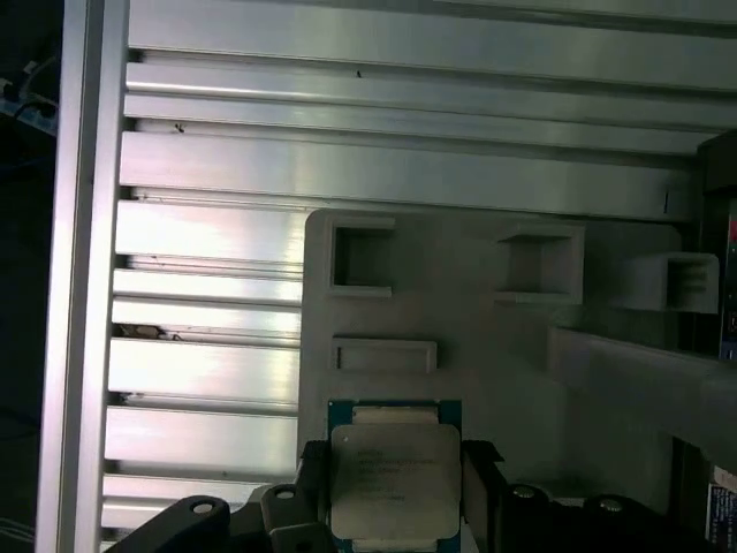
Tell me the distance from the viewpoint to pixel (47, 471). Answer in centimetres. 25.9
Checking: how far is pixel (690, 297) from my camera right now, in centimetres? 23.3
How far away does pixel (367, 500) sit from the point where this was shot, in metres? 0.148
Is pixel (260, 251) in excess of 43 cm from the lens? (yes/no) No
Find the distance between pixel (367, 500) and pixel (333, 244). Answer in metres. 0.117
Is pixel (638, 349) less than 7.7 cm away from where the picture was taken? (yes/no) No
